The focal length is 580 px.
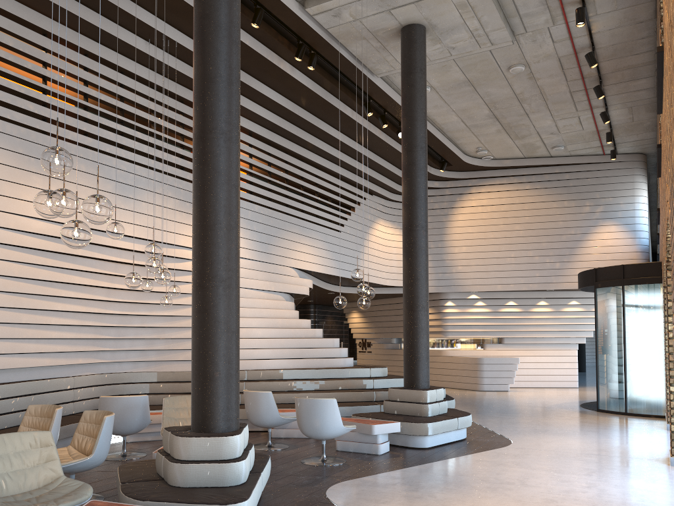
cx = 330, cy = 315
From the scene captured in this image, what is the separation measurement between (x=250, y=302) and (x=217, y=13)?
246 inches

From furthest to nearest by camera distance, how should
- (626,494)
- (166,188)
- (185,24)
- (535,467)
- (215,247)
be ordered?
1. (166,188)
2. (185,24)
3. (535,467)
4. (626,494)
5. (215,247)

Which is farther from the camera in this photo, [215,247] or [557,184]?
[557,184]

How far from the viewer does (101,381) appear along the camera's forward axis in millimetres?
8766

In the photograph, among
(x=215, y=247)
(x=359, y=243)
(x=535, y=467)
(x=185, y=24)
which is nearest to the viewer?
(x=215, y=247)

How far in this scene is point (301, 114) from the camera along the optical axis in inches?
428

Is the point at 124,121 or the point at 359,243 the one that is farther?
the point at 359,243

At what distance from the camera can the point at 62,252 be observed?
7372 mm

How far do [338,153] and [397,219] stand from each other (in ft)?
12.8

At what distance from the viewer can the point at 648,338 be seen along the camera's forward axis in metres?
10.4

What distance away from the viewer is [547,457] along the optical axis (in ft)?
22.7

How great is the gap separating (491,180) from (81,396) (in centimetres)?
1183

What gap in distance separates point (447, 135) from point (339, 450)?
8.89m

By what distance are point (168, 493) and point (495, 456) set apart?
14.1 ft

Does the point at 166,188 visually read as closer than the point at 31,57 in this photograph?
No

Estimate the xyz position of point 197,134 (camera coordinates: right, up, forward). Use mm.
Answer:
(-1042, 1416, 4543)

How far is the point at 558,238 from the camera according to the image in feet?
50.1

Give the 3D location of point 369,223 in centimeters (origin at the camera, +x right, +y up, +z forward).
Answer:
(102, 240, 1503)

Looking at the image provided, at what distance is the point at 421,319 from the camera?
8.29 m

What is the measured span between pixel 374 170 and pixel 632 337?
7.05 metres

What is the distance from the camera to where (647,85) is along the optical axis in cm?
1086

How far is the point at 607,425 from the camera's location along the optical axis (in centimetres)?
945

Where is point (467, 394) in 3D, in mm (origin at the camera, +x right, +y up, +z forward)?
(3467, -1995, 14644)
